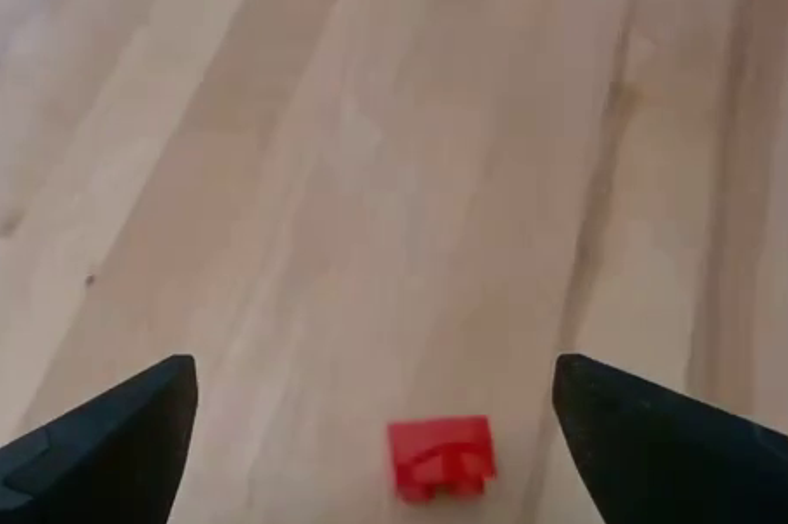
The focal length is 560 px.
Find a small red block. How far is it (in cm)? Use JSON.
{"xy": [441, 453], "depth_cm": 19.4}
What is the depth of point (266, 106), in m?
0.267
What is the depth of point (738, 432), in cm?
7.3
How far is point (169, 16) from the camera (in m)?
0.293
